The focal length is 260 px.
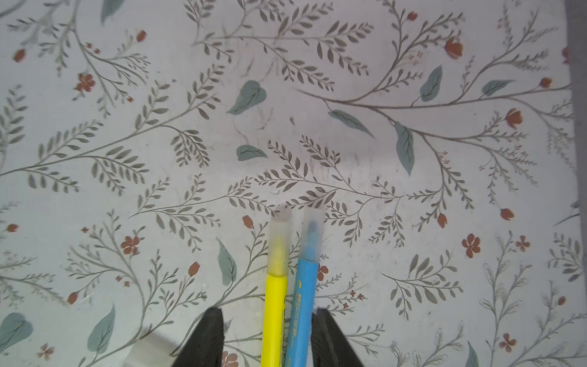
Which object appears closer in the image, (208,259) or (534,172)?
(208,259)

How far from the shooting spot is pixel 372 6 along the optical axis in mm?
214

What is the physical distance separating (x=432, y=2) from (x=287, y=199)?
0.639 feet

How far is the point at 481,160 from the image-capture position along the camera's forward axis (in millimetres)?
229

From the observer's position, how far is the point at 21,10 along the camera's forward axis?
0.532 feet

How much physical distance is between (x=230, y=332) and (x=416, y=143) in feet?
0.657

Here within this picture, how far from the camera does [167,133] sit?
0.595ft

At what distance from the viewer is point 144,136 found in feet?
0.584

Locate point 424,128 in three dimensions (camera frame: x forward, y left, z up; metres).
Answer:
(0.220, -0.105, 0.042)

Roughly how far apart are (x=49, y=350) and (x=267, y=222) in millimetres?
174

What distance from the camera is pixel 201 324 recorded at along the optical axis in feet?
0.267

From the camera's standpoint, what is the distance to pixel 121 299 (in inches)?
6.83

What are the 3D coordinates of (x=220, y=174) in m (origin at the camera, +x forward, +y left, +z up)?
(0.189, 0.056, 0.006)

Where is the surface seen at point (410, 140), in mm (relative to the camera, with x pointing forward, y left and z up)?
(218, -93, 33)

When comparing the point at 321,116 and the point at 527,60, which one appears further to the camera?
the point at 527,60

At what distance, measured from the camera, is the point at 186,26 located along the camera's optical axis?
0.607 ft

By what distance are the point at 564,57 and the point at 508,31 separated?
0.056m

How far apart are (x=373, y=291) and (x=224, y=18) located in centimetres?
23.0

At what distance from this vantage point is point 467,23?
22.9 centimetres

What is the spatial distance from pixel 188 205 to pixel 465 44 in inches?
10.11

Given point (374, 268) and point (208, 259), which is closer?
point (208, 259)
